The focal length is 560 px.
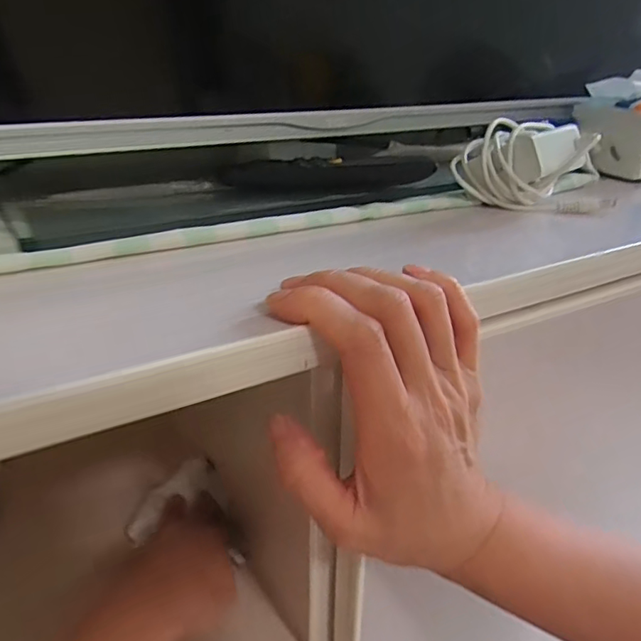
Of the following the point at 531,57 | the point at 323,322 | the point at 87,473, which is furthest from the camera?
the point at 531,57

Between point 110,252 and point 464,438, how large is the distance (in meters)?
0.192

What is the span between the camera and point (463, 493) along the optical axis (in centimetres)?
23.9

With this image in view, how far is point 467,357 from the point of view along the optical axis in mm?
242

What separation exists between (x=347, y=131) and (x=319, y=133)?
2.1cm

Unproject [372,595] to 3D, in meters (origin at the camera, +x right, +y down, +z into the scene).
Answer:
(0.028, 0.147, 0.301)

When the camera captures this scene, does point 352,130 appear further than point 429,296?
Yes

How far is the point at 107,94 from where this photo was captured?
98.8cm

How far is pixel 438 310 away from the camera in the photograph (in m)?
0.227

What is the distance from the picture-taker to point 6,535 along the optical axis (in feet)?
1.364

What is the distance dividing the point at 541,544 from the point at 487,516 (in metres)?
0.024

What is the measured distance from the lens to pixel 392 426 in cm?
21.1

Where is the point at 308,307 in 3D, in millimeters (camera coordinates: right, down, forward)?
(-4, -5, 211)

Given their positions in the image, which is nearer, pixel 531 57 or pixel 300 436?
pixel 300 436

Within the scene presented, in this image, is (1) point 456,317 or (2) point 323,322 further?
(1) point 456,317

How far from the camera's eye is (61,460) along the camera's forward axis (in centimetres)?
46.8

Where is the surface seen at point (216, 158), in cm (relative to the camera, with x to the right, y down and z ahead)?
(-8.1, -12.5, 43.7)

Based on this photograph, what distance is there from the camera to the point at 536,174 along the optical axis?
1.170ft

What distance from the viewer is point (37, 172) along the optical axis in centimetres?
41.4

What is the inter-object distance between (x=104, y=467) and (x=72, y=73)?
0.726 meters

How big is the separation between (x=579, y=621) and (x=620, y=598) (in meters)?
0.019

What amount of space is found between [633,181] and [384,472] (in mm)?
403

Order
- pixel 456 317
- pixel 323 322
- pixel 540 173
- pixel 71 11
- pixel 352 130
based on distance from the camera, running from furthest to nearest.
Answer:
pixel 71 11 > pixel 352 130 > pixel 540 173 > pixel 456 317 > pixel 323 322
